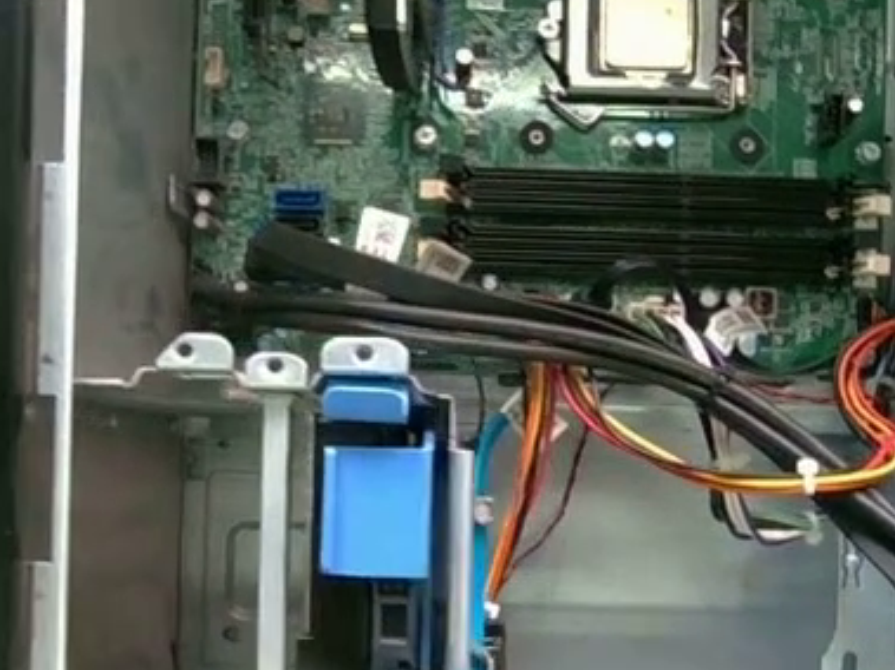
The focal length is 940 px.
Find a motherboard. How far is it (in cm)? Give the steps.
Location: (565, 83)
Edges: (197, 127), (884, 127)
Size in pixels = 884 - 197 = 687 px
Actual size ≈ 24.4 cm
Depth = focal length × actual size / size in pixels = 940 × 24.4 / 687 = 33.4 cm
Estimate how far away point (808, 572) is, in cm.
34.7
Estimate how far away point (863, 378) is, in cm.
32.1
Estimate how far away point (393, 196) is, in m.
0.328
